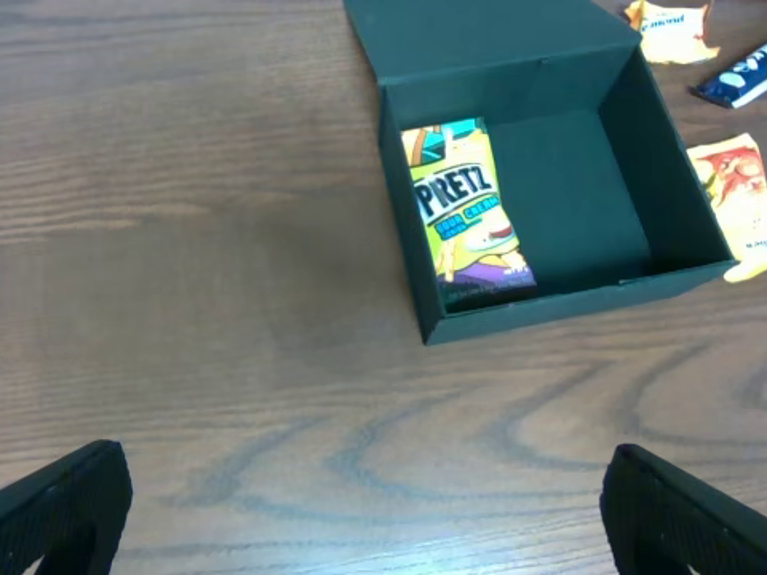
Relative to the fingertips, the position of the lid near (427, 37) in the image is higher.
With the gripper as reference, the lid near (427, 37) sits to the right.
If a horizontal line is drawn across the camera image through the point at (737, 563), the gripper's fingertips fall above it.
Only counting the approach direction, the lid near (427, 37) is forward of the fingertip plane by 38 cm.
